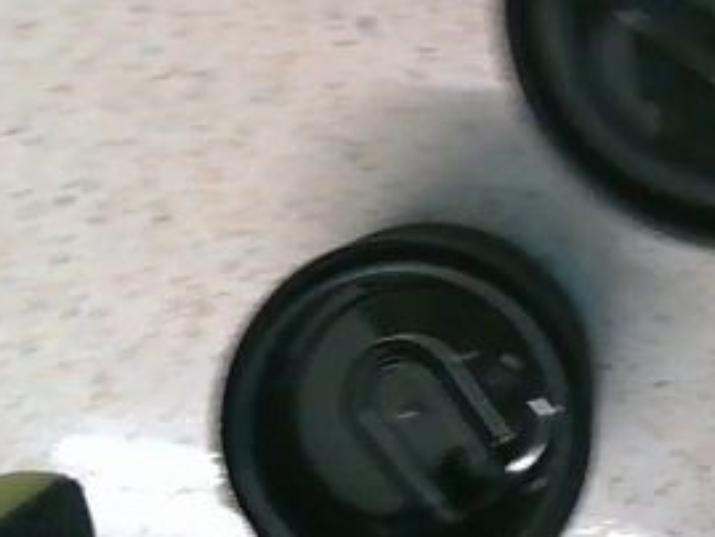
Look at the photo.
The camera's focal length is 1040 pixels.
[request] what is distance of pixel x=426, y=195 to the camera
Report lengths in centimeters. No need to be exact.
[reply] About 30 cm
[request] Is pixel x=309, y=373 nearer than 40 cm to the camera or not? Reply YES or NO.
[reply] YES
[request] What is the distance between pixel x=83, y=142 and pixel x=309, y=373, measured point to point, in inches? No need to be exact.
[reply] About 4 in
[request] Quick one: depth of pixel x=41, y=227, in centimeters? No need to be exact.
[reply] About 34 cm
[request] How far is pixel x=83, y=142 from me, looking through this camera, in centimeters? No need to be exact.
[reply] About 33 cm
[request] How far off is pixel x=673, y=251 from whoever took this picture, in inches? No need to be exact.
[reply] About 11 in
